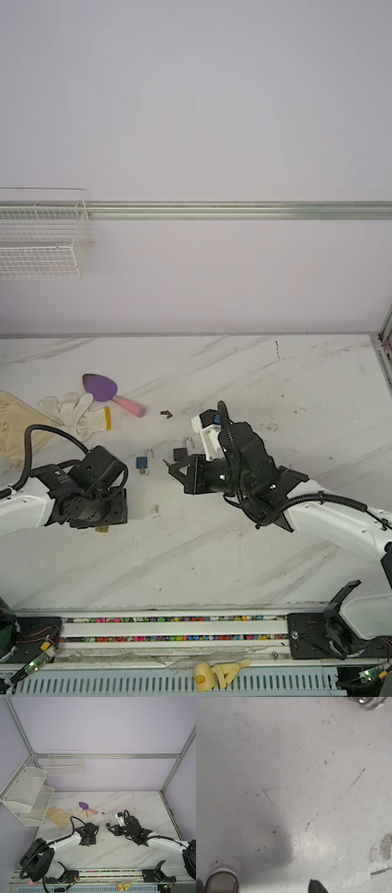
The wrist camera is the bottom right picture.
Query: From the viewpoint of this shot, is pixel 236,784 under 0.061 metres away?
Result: nope
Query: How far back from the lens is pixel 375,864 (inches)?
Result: 5.4 inches
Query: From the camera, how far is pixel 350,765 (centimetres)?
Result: 11.3 centimetres
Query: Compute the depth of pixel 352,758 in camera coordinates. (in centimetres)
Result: 11.3 centimetres
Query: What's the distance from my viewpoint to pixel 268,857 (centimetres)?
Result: 11.0 centimetres
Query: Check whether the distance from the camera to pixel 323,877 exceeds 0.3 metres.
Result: nope
